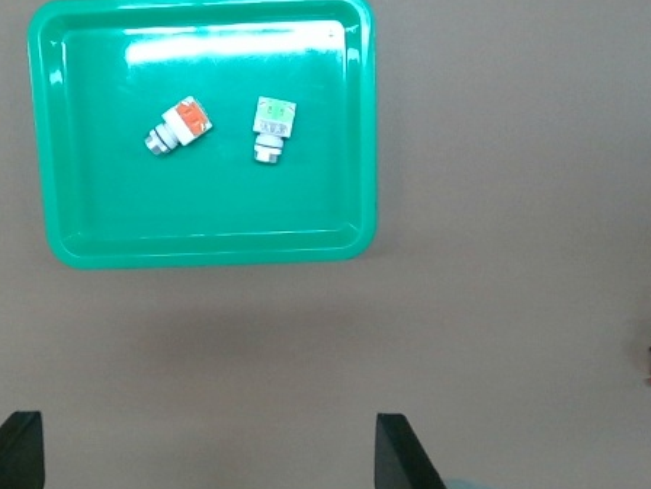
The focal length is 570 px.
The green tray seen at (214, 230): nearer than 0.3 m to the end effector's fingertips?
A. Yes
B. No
B. No
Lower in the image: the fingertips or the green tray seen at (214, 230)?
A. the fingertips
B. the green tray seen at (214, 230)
A. the fingertips
